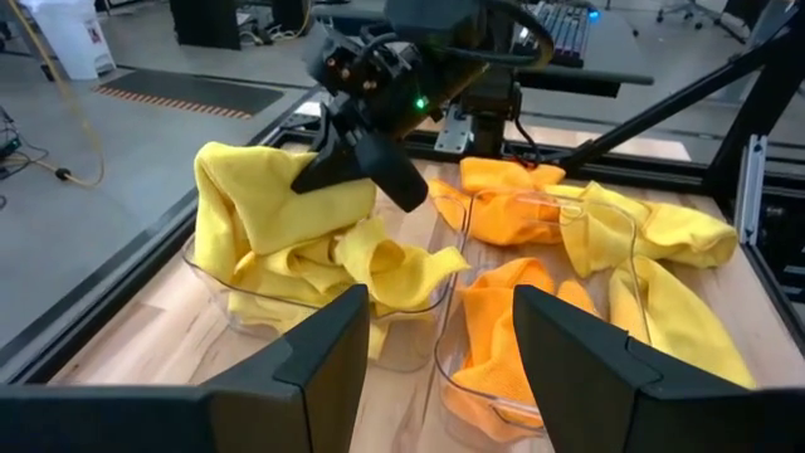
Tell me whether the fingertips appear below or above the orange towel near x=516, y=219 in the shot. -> below
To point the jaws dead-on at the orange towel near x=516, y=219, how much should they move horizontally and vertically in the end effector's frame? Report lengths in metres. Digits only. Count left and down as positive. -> (-0.129, 0.109)
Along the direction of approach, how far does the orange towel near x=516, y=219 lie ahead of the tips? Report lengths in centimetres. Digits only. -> 39.9
